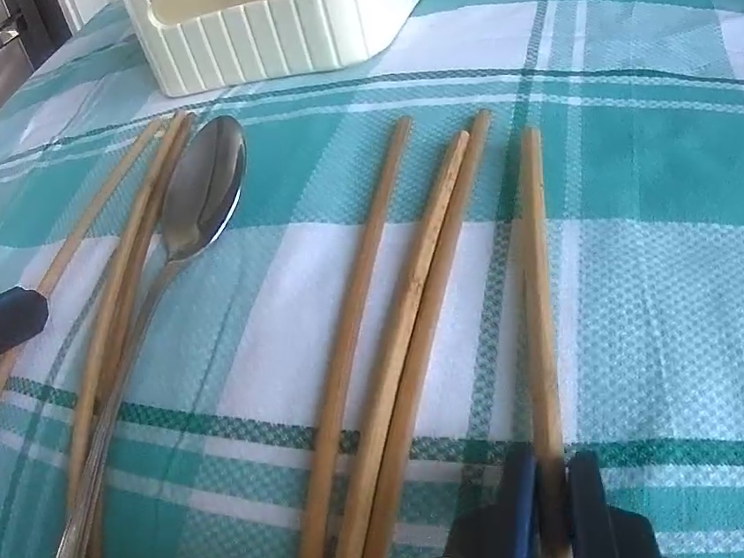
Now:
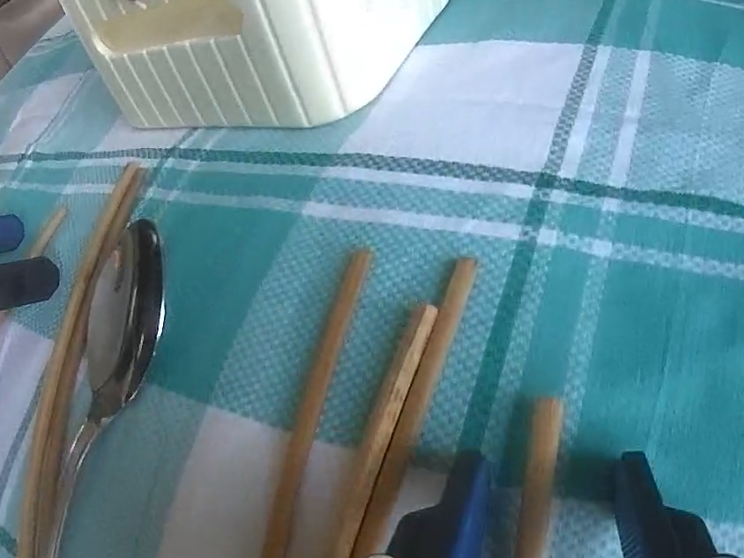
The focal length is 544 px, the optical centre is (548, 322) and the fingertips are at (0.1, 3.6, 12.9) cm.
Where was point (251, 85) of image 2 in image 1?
[294, 36]
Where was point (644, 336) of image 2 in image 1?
[615, 138]
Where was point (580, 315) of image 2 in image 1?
[568, 132]
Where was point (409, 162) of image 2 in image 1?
[426, 74]
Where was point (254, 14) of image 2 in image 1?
out of view
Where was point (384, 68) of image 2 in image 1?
[390, 30]
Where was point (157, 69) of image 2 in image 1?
[208, 33]
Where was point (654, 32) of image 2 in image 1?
out of view
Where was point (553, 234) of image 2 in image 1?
[539, 96]
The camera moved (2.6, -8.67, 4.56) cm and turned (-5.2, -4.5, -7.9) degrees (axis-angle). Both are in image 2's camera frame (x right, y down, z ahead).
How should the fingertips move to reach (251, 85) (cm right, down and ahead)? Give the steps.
In image 1: (294, 36)
Lens distortion: too large to triangulate
Depth by eye ≈ 16.9 cm
Right of the camera ≈ -11.2 cm
Down from the camera ≈ -9.0 cm
From the fingertips = (right, down, depth) - fingertips = (-11.2, -9.0, 16.9) - (0.1, 3.6, 12.9) = (-11.3, -12.6, 4.0) cm
Between the fingers? no
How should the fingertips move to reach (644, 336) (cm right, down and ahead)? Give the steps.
In image 1: (615, 138)
Lens distortion: small
Corrected for the turn = (615, 138) rotated by (5.2, 4.5, 7.9) degrees = (692, 93)
Parallax in y = 93 - 336 = -243 px
Pixels from centre = 93 - 322 = -229 px
Depth = (focal length · move down - pixels from centre · move ahead) / parallax = (544 · (-8.67) - (-229) · 4.56) / (-243) = (-4716.48 - (-1044.24)) / (-243) = -3672.24 / (-243) = 15.1 cm
Right of the camera = (x - centre x) · depth / focal length = (644 - 548) · 15.1 / 544 = 2.7 cm
Down from the camera = (y - centre y) · depth / focal length = (336 - 322) · 15.1 / 544 = 0.4 cm
From the fingertips = (right, down, depth) - fingertips = (2.7, 0.4, 15.1) - (0.1, 3.6, 12.9) = (2.6, -3.2, 2.2) cm
Between the fingers? no
